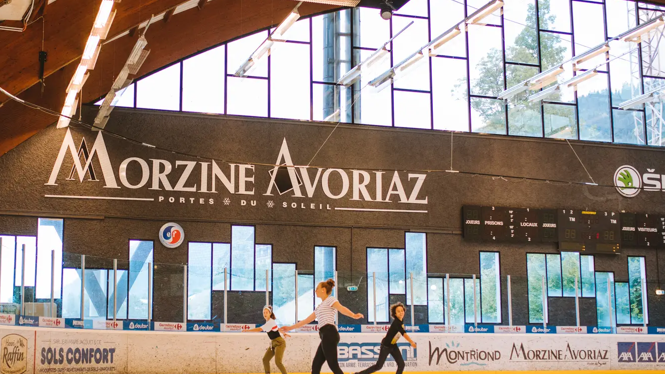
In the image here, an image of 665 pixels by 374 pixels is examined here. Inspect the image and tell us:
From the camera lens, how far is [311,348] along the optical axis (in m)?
17.4

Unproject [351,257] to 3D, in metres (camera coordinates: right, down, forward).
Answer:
(0.51, 1.90, 20.86)

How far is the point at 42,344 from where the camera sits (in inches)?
575

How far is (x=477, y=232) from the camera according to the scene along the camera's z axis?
2185 cm

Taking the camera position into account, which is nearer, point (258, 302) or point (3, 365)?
point (3, 365)

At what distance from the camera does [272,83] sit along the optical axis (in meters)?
21.4

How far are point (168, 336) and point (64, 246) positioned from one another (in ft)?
14.0

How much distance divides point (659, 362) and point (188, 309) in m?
12.5

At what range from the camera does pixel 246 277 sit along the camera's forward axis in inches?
724

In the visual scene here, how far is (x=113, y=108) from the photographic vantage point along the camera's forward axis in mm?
19206

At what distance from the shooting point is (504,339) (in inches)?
749

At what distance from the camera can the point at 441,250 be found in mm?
21699

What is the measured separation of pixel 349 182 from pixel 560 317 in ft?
21.1

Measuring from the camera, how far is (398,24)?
23.3 metres

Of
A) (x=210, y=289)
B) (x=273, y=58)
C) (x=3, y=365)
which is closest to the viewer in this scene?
(x=3, y=365)

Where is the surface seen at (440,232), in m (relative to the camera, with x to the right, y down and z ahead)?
(3.00, 1.28, 21.78)

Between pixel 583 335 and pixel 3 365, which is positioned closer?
pixel 3 365

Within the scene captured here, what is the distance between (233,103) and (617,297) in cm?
1129

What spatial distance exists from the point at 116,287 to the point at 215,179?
5.13 metres

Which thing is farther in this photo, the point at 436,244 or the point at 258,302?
the point at 436,244

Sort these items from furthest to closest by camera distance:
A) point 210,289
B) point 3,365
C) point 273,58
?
1. point 273,58
2. point 210,289
3. point 3,365

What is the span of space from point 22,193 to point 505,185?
13.4m

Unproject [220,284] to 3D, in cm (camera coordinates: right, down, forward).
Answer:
(-260, 227, 1771)
